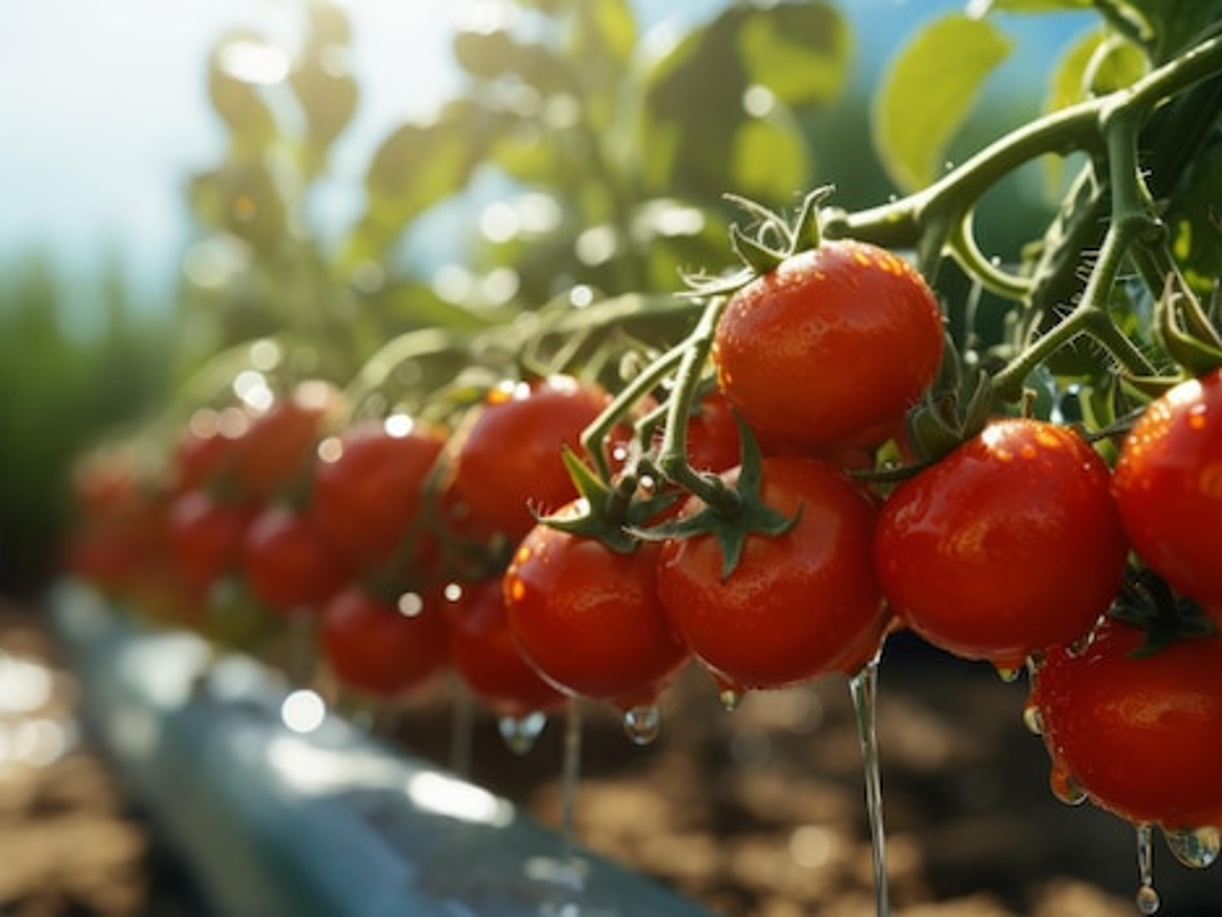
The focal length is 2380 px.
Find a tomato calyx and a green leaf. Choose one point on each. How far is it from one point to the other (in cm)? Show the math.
Tomato calyx: at (727, 510), depth ≈ 35.7 cm
Green leaf: at (930, 95), depth ≈ 55.2 cm
Gap across the image ≈ 10.5 cm
Depth gap = 55.2 - 35.7 = 19.5 cm
Distance = √(gap across the image² + depth gap²) = √(10.5² + 19.5²) = 22.1 cm
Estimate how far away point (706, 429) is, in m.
0.397
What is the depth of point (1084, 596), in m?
0.332
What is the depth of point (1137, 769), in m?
0.342
